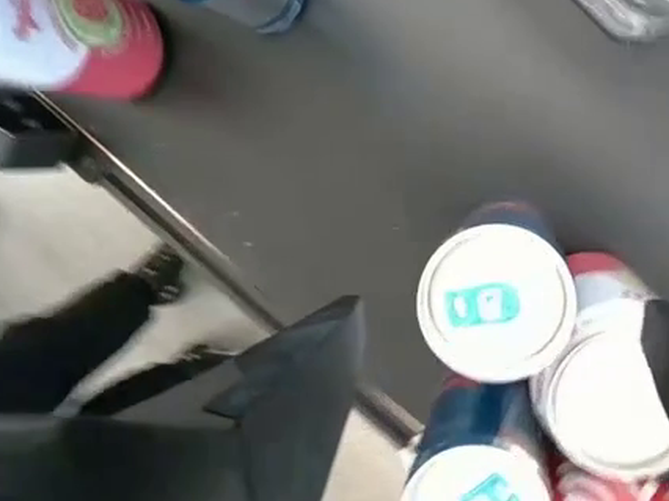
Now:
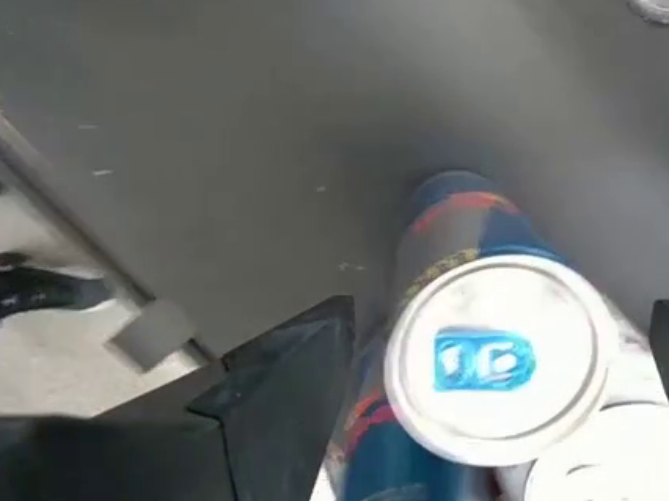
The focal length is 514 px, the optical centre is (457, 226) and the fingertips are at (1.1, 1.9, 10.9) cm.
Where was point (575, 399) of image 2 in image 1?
[558, 327]
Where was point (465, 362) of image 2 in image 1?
[470, 306]
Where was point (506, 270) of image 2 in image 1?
[486, 238]
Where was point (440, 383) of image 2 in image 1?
[455, 322]
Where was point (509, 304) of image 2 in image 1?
[494, 261]
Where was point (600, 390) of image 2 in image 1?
[570, 314]
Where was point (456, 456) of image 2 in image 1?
[476, 375]
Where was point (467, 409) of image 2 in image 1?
[478, 339]
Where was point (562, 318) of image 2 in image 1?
[534, 267]
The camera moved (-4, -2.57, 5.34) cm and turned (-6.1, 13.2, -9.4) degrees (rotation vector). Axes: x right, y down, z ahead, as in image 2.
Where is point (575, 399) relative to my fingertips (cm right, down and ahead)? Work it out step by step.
Same point in image 1: (558, 327)
Lens distortion: small
Without the rotation = (558, 327) rotated by (6.1, -13.2, 9.4) degrees = (425, 275)
Shift in x = 425 - 575 = -150 px
Pixels from centre = 425 - 457 = -32 px
Depth = (focal length × move right - pixels from centre × move ahead) / shift = (514 × (-4) - (-32) × 5.34) / (-150) = (-2056 - (-170.88)) / (-150) = -1885.12 / (-150) = 12.6 cm
Right of the camera = (x - centre x) × depth / focal length = (575 - 457) × 12.6 / 514 = 2.9 cm
Down from the camera = (y - centre y) × depth / focal length = (399 - 226) × 12.6 / 514 = 4.2 cm
Offset = (right, down, depth) - fingertips = (2.9, 4.2, 12.6) - (1.1, 1.9, 10.9) = (1.8, 2.3, 1.7) cm
Between the fingers? no
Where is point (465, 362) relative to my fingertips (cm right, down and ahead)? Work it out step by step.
Same point in image 1: (470, 306)
Lens distortion: small
Without the rotation = (470, 306) rotated by (6.1, -13.2, 9.4) degrees = (342, 243)
Shift in x = 342 - 465 = -123 px
Pixels from centre = 342 - 457 = -115 px
Depth = (focal length × move right - pixels from centre × move ahead) / shift = (514 × (-4) - (-115) × 5.34) / (-123) = (-2056 - (-614.1)) / (-123) = -1441.9 / (-123) = 11.7 cm
Right of the camera = (x - centre x) × depth / focal length = (465 - 457) × 11.7 / 514 = 0.2 cm
Down from the camera = (y - centre y) × depth / focal length = (362 - 226) × 11.7 / 514 = 3.1 cm
Offset = (right, down, depth) - fingertips = (0.2, 3.1, 11.7) - (1.1, 1.9, 10.9) = (-0.9, 1.2, 0.8) cm
Between the fingers? maybe
